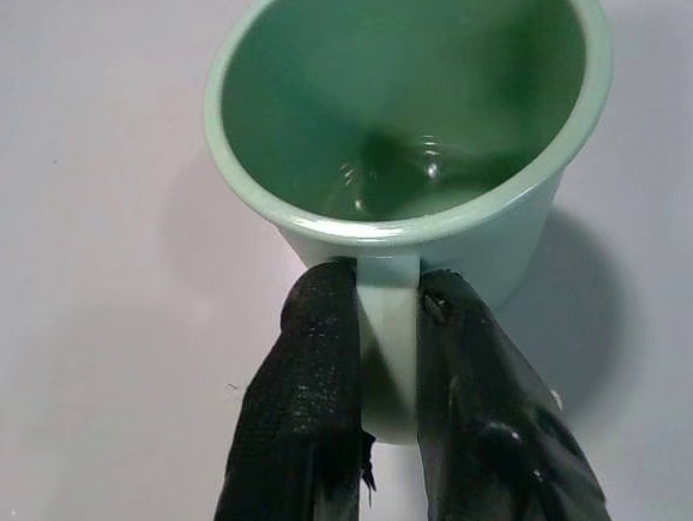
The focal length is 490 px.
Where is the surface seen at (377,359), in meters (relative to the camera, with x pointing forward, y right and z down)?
(0.087, 0.005, 0.018)

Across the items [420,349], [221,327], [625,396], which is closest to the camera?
[420,349]

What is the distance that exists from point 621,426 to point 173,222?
195 millimetres

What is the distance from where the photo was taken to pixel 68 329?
0.221m

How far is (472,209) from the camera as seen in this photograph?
7.9 centimetres

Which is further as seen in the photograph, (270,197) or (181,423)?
(181,423)

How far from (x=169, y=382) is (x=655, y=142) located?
209 millimetres

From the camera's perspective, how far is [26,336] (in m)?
0.226

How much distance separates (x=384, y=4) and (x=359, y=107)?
4.0 cm

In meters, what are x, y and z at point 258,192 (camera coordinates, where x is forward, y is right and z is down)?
(0.090, -0.016, -0.013)

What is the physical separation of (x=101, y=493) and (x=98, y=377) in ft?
0.151

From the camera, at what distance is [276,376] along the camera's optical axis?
0.065 meters

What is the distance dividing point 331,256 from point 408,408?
0.102 feet

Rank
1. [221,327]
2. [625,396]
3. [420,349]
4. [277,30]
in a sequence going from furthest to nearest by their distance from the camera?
1. [221,327]
2. [625,396]
3. [277,30]
4. [420,349]

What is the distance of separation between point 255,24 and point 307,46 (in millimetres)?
18

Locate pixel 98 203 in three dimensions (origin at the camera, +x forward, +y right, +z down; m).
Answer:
(0.245, -0.126, -0.029)

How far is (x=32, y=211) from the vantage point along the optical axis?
0.845ft

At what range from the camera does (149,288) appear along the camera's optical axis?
0.216 metres

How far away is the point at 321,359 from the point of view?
0.066 m

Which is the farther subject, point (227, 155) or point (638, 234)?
point (638, 234)

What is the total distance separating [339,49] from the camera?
132mm

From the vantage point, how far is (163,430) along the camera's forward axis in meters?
0.190
